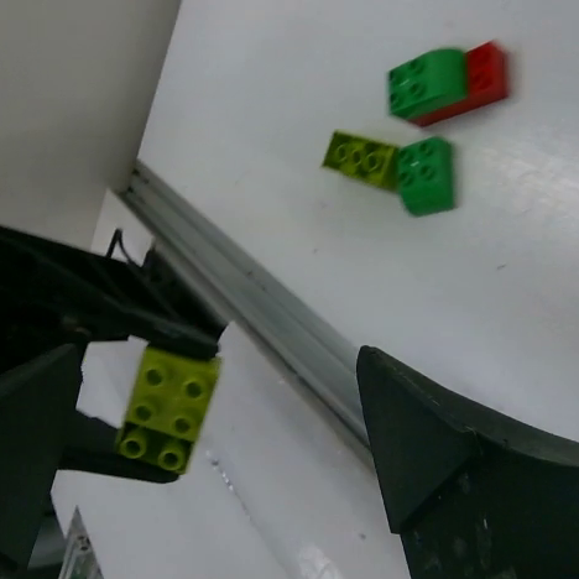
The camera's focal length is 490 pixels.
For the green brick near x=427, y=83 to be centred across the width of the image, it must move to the left.
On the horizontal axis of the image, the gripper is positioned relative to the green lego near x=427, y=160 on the left.
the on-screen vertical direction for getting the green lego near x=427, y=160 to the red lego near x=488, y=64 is up
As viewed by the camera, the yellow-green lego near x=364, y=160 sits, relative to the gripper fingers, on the right.
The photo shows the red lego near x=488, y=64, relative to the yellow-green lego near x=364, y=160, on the right.
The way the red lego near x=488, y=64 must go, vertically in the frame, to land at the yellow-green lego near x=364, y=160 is down.
